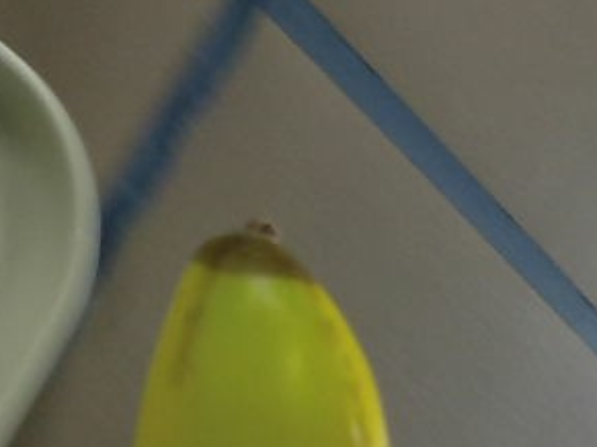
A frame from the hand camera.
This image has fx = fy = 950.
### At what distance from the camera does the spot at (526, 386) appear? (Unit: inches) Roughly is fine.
11 in

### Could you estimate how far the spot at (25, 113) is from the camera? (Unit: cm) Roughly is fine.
17 cm

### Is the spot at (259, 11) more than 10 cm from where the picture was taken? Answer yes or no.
Yes

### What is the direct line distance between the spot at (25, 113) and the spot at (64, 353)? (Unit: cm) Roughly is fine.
5 cm

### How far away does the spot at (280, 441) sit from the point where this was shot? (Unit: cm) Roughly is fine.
12 cm

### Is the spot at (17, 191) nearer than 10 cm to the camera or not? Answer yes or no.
No

